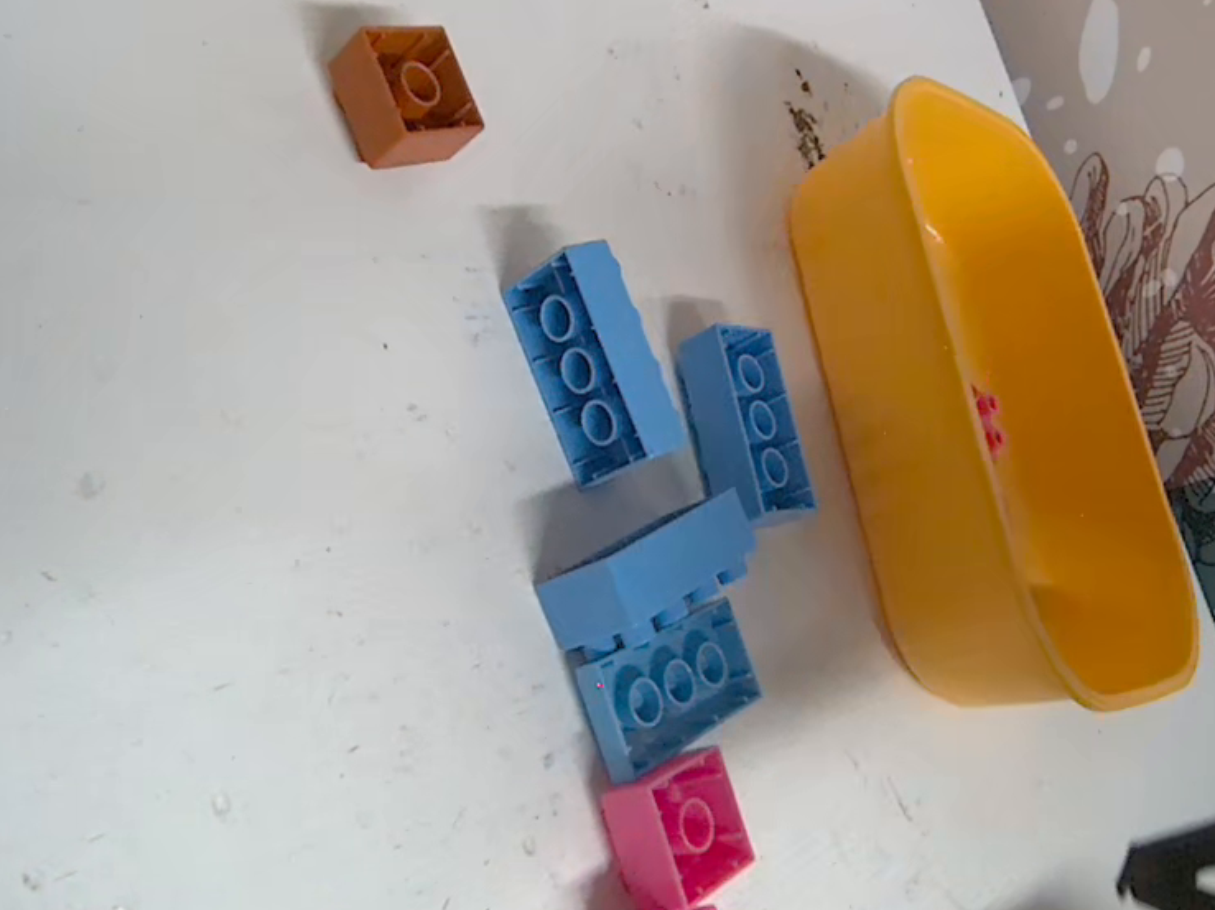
I'm curious how long the blue brick near (590,354) is. (in cm) Round it.
around 6 centimetres
I need the width of the brown-orange studded plastic brick near (404,94). (in cm) Round it.
around 4 centimetres
Which is at less depth: the yellow plastic tray or the blue brick near (590,354)?
the blue brick
Tell me if the blue brick near (590,354) would slide into a 2 centimetres opening without touching the sides.
no
